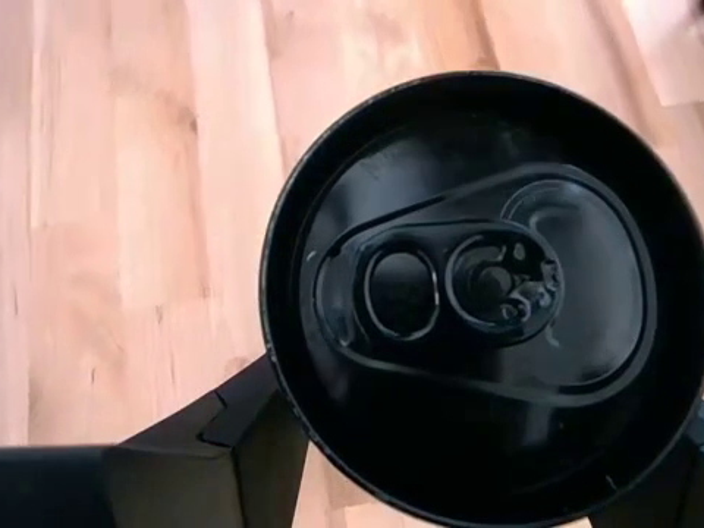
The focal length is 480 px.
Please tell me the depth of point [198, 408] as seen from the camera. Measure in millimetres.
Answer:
71
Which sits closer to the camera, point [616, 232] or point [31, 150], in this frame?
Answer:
point [616, 232]
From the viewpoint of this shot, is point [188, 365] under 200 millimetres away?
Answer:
No
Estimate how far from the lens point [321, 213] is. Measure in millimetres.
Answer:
66
